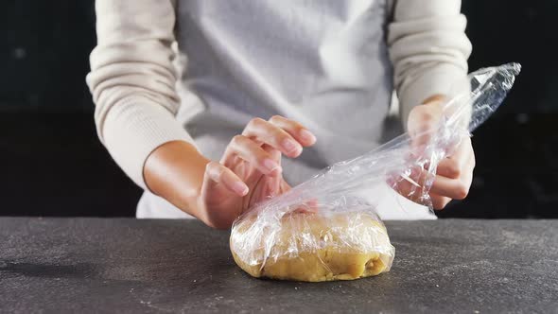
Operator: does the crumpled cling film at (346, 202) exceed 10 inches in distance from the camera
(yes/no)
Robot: yes
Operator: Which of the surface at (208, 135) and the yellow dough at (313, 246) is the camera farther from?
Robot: the surface at (208, 135)
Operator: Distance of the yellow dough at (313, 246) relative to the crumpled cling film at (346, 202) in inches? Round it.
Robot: 3 inches
